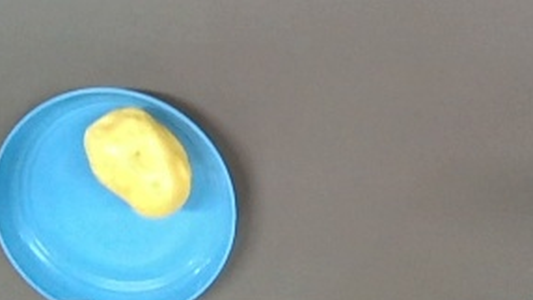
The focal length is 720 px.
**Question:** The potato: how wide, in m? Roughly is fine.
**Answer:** 0.06 metres

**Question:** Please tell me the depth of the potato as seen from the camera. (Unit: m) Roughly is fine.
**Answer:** 0.53 metres

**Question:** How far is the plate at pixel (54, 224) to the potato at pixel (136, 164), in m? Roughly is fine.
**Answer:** 0.12 metres

